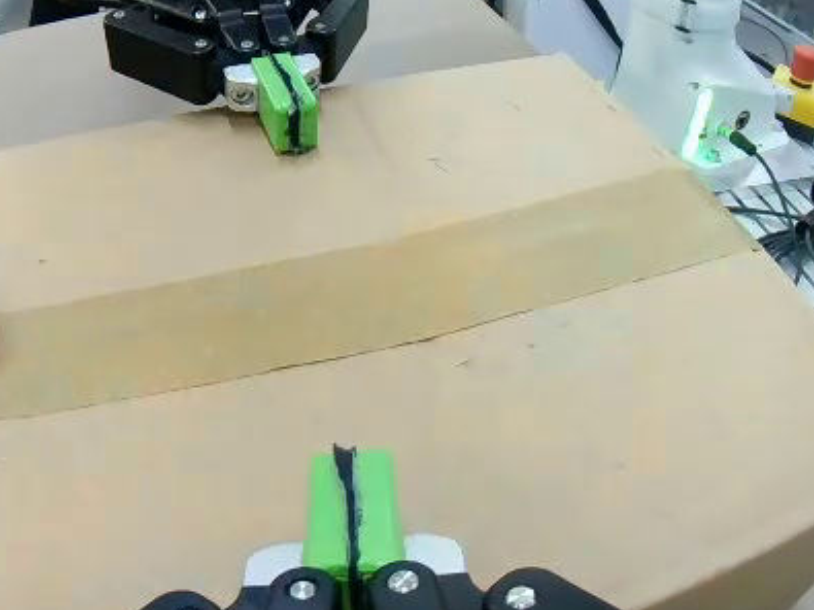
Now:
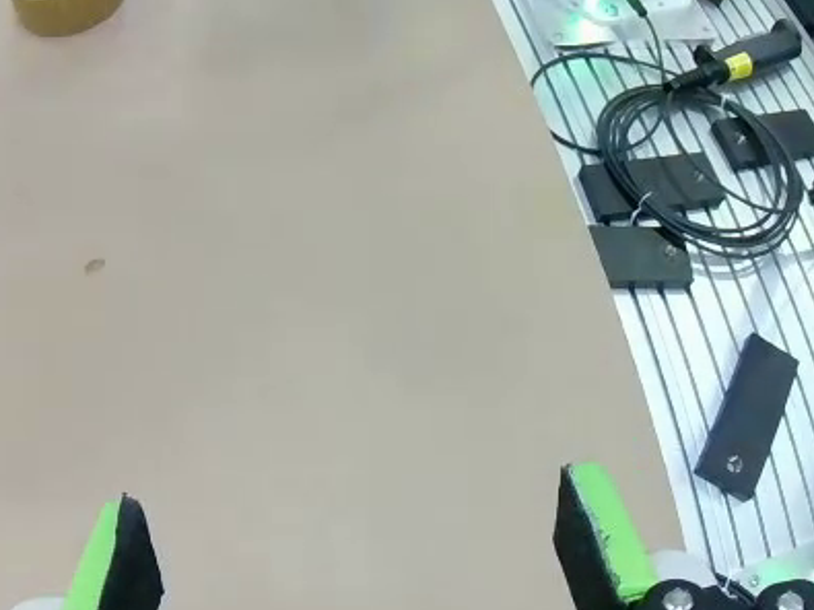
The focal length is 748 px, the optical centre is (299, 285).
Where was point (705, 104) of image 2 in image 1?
out of view
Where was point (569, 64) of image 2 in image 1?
hidden
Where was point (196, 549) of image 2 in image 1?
out of view
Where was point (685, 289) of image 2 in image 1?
out of view
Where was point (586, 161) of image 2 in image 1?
hidden
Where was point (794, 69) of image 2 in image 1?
out of view
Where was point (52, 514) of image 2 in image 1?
out of view
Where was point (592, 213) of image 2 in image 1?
hidden
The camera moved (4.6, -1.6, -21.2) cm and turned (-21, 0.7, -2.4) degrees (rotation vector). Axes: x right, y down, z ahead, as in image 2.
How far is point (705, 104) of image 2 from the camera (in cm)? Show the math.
Match in image 1: out of view, so can't triangulate
Depth by eye ≈ 74.5 cm
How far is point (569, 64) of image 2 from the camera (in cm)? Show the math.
Match in image 1: hidden, so can't triangulate
Depth by eye ≈ 79.0 cm
